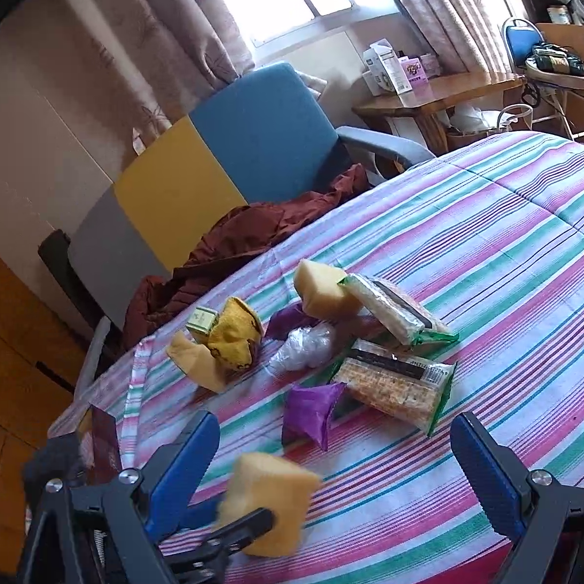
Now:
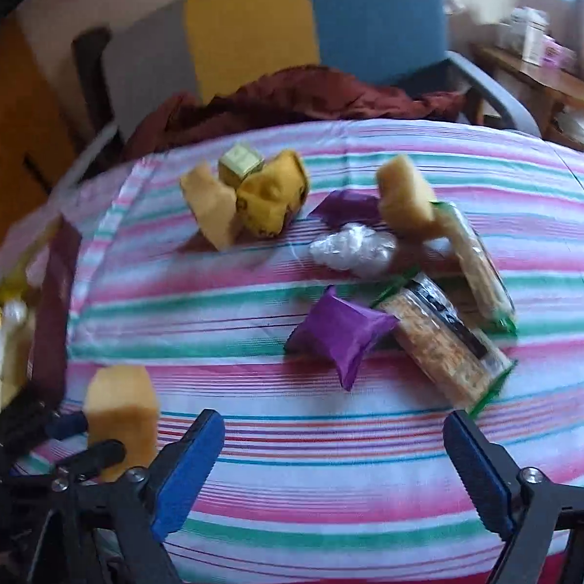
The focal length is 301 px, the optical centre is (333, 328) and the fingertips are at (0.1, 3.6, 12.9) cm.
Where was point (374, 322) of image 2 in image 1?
[329, 393]
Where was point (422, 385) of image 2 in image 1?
[387, 422]
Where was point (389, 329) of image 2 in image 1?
[340, 393]
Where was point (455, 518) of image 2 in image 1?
[463, 517]
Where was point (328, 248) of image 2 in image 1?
[281, 357]
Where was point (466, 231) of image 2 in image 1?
[369, 288]
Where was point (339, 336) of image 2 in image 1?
[308, 416]
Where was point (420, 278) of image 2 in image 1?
[357, 344]
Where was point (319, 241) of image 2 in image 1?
[275, 355]
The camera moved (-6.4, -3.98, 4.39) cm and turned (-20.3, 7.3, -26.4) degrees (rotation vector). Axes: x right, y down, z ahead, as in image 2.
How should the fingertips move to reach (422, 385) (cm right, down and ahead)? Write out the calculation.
Match in image 1: (387, 422)
Lens distortion: small
With the camera's turn undone = (387, 422) rotated by (20.3, -7.3, 26.4) degrees = (326, 320)
Parallax in x = 326 - 422 = -96 px
Pixels from centre = 326 - 333 = -7 px
Depth = (focal length * move right - pixels from centre * move ahead) / parallax = (301 * (-6.4) - (-7) * 4.39) / (-96) = (-1926.4 - (-30.73)) / (-96) = -1895.67 / (-96) = 19.7 cm
Right of the camera: about 6.1 cm
Down from the camera: about 3.9 cm
From the fingertips = (right, down, depth) - fingertips = (6.1, 3.9, 19.7) - (0.1, 3.6, 12.9) = (6.0, 0.3, 6.8) cm
Is that point where the fingertips would close? no
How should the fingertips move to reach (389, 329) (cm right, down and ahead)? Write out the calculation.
Match in image 1: (340, 393)
Lens distortion: small
With the camera's turn undone = (340, 393) rotated by (20.3, -7.3, 26.4) degrees = (297, 276)
Parallax in x = 297 - 389 = -92 px
Pixels from centre = 297 - 333 = -36 px
Depth = (focal length * move right - pixels from centre * move ahead) / parallax = (301 * (-6.4) - (-36) * 4.39) / (-92) = (-1926.4 - (-158.04)) / (-92) = -1768.36 / (-92) = 19.2 cm
Right of the camera = (x - centre x) * depth / focal length = (389 - 333) * 19.2 / 301 = 3.6 cm
Down from the camera = (y - centre y) * depth / focal length = (329 - 328) * 19.2 / 301 = 0.1 cm
From the fingertips = (right, down, depth) - fingertips = (3.6, 0.1, 19.2) - (0.1, 3.6, 12.9) = (3.5, -3.5, 6.3) cm
Is that point where the fingertips would close? no
